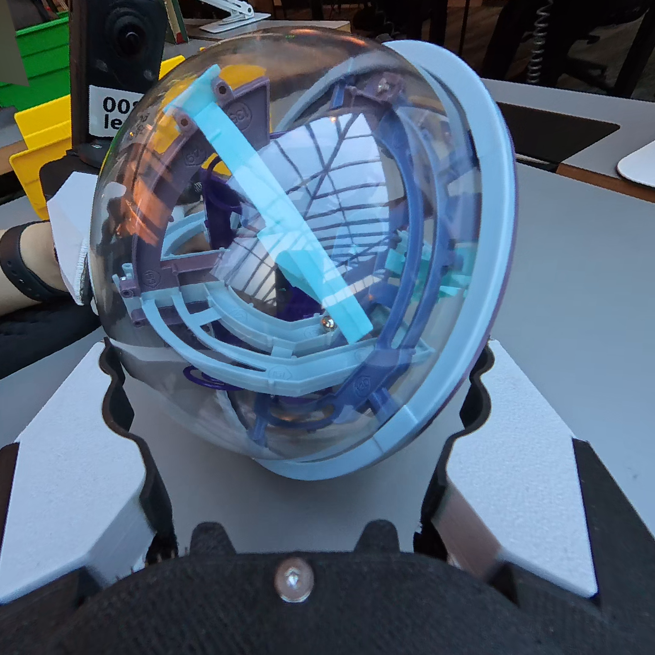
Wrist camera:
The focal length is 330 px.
| camera-to-spot at pixel <418, 188> distance | 10 centimeters |
| the spot at pixel <439, 566>/the spot at pixel <292, 464> farther from lens | The spot at pixel <292, 464> |
| the spot at pixel <44, 469> depth (from camera) | 6 centimeters |
| depth to the spot at pixel <435, 80> | 10 centimeters |
| depth at the spot at pixel <127, 313> | 10 centimeters |
| the spot at pixel <309, 105> depth (from camera) | 9 centimeters |
